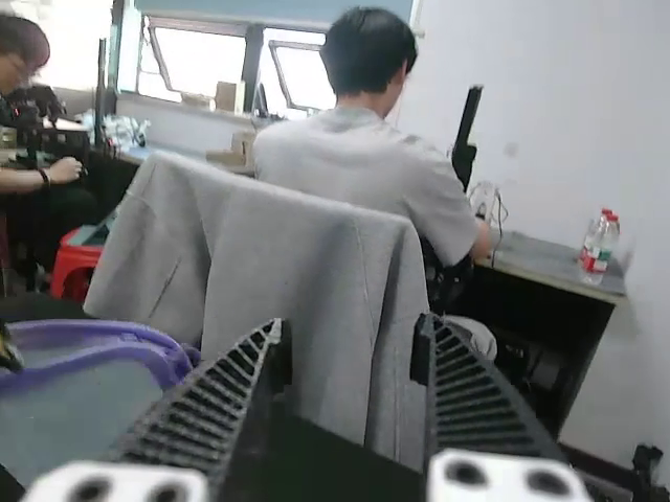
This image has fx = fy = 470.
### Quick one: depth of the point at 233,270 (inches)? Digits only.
24.7

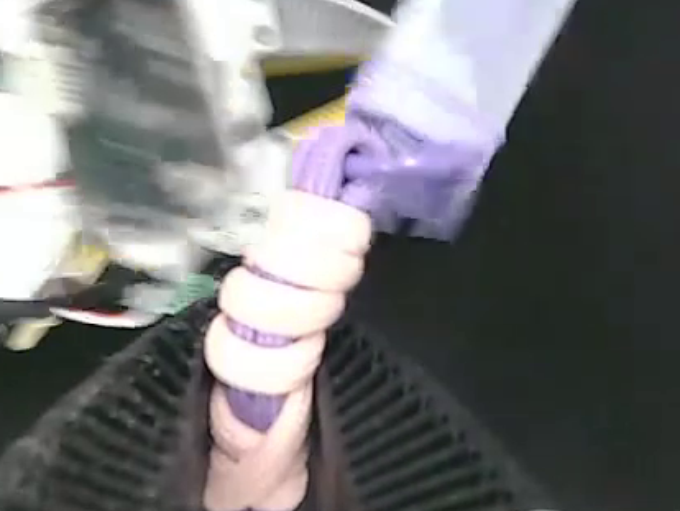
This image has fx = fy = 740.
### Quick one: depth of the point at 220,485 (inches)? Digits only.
4.3

